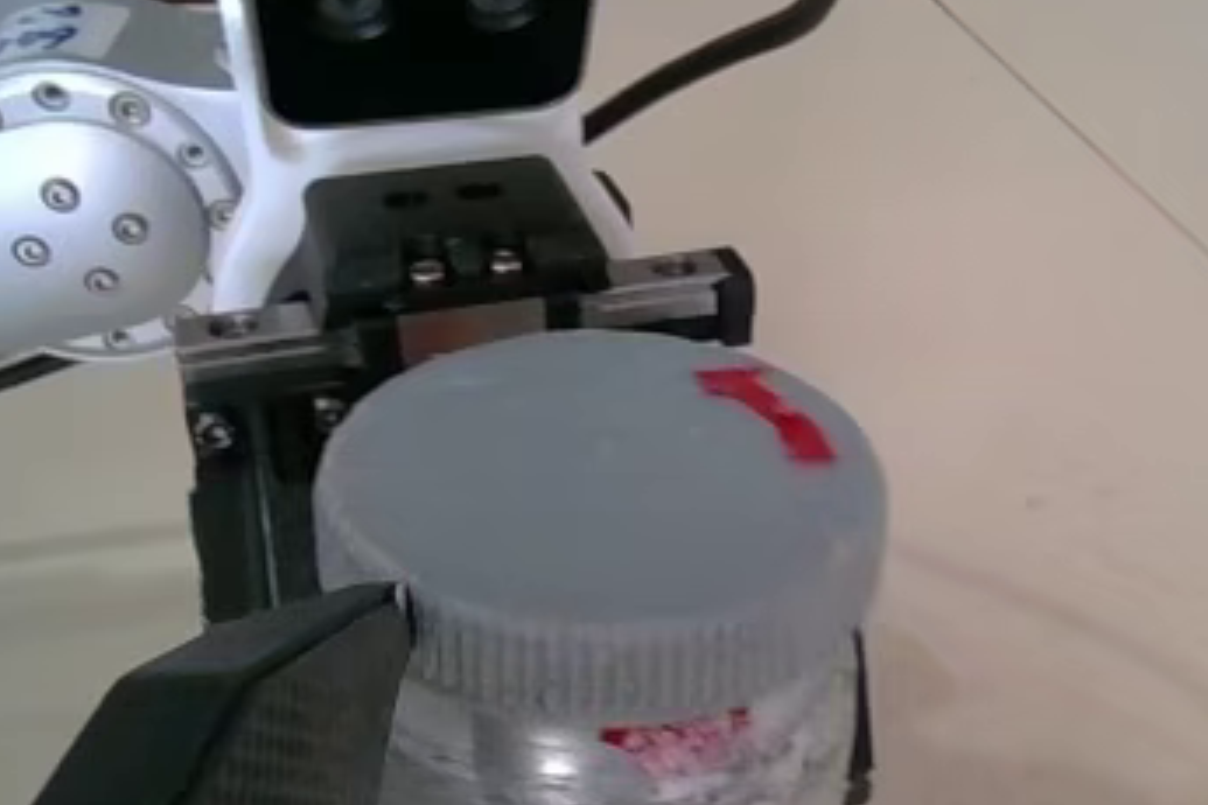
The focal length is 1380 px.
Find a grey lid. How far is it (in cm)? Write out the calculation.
Pixel: (628, 544)
Edge pixels: (320, 528), (884, 528)
Size in the image = 884 - 320 = 564 px
Real size ≈ 4.7 cm
Distance = focal length · real size / size in the image = 1380 · 4.7 / 564 = 11.5 cm
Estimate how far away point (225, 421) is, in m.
0.168
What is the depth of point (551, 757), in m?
0.109
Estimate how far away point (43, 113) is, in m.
0.227
